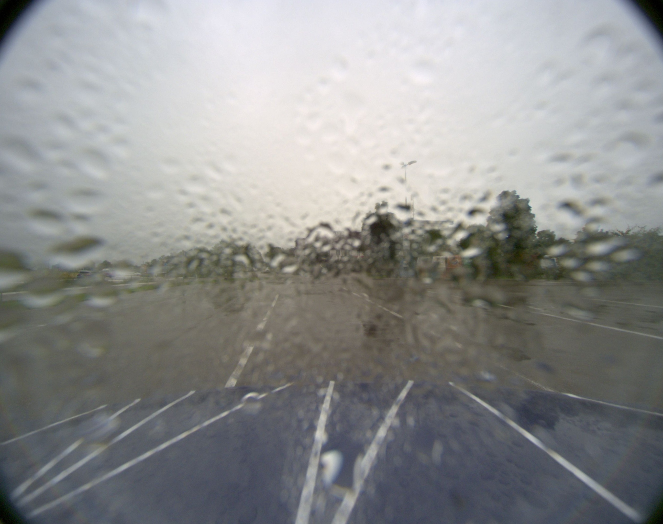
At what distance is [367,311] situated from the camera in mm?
7725

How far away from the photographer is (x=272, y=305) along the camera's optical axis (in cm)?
928

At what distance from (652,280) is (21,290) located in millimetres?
48202

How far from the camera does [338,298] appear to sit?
35.0ft

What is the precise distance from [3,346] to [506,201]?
85.7 feet

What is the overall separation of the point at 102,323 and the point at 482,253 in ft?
64.1

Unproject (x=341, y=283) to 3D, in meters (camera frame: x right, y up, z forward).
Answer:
(0.66, -1.49, 18.28)

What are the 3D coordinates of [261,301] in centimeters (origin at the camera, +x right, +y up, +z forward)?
(-323, -164, 1047)

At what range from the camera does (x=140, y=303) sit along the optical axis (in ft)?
33.9

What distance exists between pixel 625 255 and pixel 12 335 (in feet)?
83.4

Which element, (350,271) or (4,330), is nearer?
(4,330)

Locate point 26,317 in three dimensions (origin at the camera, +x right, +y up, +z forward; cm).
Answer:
(-994, -172, 755)

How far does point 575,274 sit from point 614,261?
1.72m

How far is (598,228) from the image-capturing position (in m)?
40.8

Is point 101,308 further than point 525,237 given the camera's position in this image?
No

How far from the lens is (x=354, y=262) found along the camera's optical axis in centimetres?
4697

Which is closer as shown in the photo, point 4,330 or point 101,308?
point 4,330

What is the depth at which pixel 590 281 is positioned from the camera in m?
13.9

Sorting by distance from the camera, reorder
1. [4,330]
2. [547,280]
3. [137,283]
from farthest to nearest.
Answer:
[137,283] → [547,280] → [4,330]

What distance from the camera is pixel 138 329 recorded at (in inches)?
240

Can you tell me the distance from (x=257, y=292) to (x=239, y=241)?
17.1 meters

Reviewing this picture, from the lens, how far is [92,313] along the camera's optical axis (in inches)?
320

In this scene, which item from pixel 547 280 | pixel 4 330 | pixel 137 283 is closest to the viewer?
pixel 4 330
